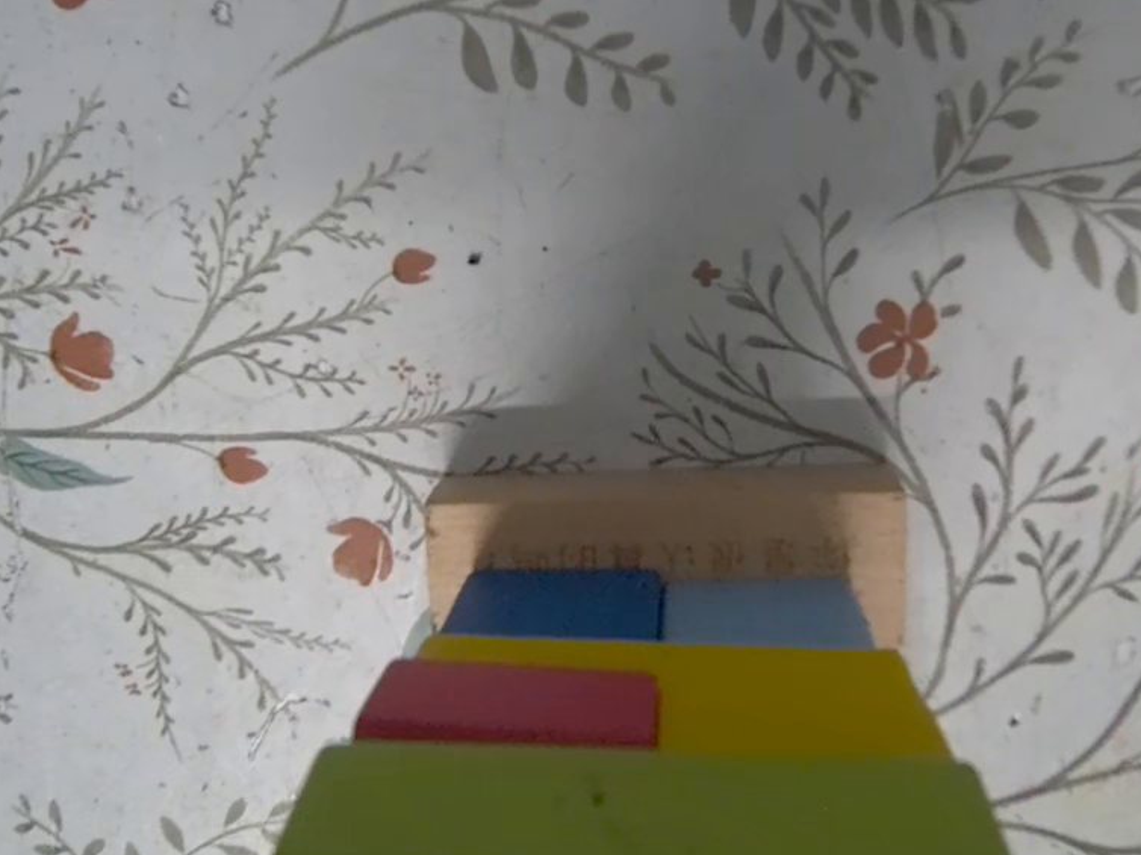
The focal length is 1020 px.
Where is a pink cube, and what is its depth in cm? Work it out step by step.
Position in the image: (509, 705)
Edges: (367, 699), (659, 707)
Size in the image = sqrt((659 - 367)^2 + (707 - 699)^2) = 292 px
Physical size: about 3.0 cm
Depth = focal length * physical size / size in the image = 1020 * 3.0 / 292 = 10.5 cm
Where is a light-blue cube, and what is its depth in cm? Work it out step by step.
Position in the image: (766, 612)
Edges: (666, 608), (864, 616)
Size in the image = sqrt((864 - 666)^2 + (616 - 608)^2) = 198 px
Physical size: about 2.9 cm
Depth = focal length * physical size / size in the image = 1020 * 2.9 / 198 = 14.9 cm
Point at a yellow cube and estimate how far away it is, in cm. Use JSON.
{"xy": [792, 713], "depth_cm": 10.9}
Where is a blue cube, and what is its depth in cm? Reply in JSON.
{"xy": [550, 604], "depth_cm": 14.7}
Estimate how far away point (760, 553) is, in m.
0.158
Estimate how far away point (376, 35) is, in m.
0.161
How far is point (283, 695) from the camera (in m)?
0.181
